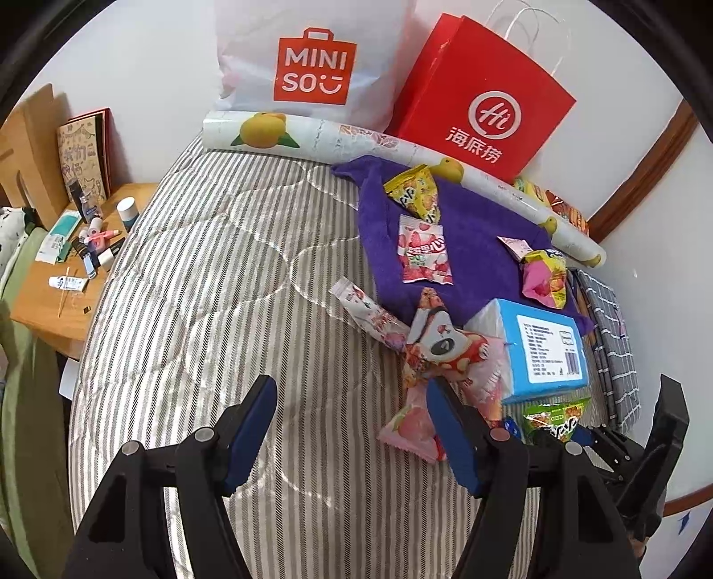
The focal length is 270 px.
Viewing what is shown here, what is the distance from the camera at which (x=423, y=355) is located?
0.580 ft

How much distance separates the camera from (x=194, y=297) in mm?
199

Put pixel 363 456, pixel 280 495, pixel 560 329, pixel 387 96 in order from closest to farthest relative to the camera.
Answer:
pixel 280 495, pixel 363 456, pixel 560 329, pixel 387 96

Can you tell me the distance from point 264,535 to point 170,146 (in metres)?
0.63

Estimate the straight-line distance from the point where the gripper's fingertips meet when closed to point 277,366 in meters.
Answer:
0.09

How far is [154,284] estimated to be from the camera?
19.1 cm

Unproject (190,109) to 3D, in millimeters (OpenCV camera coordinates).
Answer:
(-296, -365, 333)

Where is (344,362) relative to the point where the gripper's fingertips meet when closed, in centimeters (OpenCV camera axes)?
(-0.6, 0.7, 8.3)

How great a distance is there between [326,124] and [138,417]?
1.154ft

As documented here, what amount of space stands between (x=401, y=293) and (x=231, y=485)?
0.18m

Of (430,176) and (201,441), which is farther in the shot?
(430,176)

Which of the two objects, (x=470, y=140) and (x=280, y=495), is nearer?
(x=280, y=495)

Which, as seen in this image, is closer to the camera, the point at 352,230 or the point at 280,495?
the point at 280,495

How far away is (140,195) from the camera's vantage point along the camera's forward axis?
0.42 metres

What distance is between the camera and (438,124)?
312 millimetres

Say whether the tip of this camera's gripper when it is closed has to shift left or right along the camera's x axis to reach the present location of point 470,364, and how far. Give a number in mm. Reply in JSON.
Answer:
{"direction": "right", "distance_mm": 78}

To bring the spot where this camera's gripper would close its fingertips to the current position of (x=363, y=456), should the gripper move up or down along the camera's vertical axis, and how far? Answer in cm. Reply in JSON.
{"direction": "down", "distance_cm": 7.3}

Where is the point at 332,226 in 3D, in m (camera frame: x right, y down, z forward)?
(-0.021, -0.087, 0.279)

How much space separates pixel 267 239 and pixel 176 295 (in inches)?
3.96

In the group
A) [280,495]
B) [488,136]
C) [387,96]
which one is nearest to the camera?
[280,495]

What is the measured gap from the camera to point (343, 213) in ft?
0.97

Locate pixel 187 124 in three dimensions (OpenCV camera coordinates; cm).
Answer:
(-31.0, -35.0, 35.7)

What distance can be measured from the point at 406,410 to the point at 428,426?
28 mm

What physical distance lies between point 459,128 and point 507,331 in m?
0.30

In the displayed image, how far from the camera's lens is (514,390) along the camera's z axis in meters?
0.18

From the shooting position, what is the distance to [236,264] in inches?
8.86

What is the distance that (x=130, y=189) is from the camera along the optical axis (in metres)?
0.42
